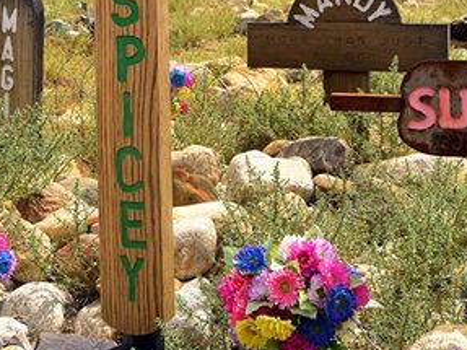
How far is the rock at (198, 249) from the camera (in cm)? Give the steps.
Edges: (195, 216), (195, 279)
Actual span ~ 28.8 cm
Span in pixels = 279 - 216 = 63 px
Focal length ~ 1110 px
Depth = focal length * actual span / span in pixels = 1110 * 28.8 / 63 = 507.4 cm
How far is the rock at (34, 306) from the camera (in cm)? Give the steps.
Edges: (1, 308), (68, 308)
Actual span ~ 28.5 cm
Span in pixels = 68 - 1 = 67 px
Depth = focal length * actual span / span in pixels = 1110 * 28.5 / 67 = 472.2 cm
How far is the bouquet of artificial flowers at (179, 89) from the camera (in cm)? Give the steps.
Edges: (176, 62), (180, 115)
Actual span ~ 34.8 cm
Span in pixels = sqrt((180 - 176)**2 + (115 - 62)**2) = 53 px
Depth = focal length * actual span / span in pixels = 1110 * 34.8 / 53 = 728.8 cm
